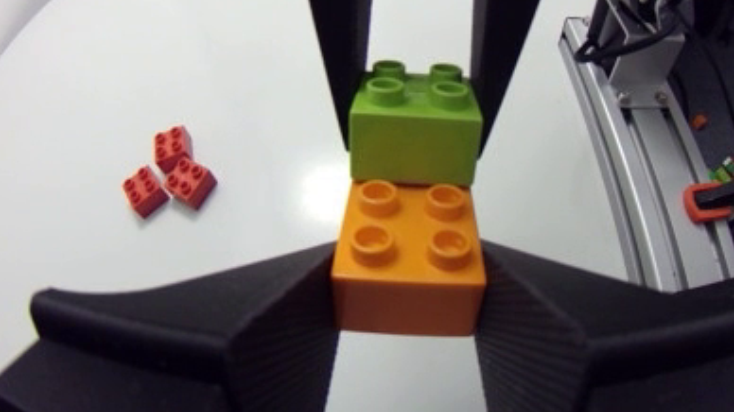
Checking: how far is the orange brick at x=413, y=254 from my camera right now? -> ~4 inches
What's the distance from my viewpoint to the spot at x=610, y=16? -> ~11 inches
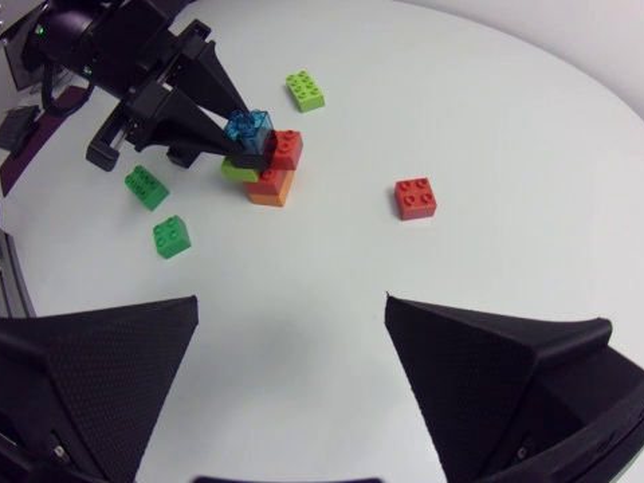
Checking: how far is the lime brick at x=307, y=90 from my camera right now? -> ~14 inches
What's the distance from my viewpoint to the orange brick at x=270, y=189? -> ~11 inches
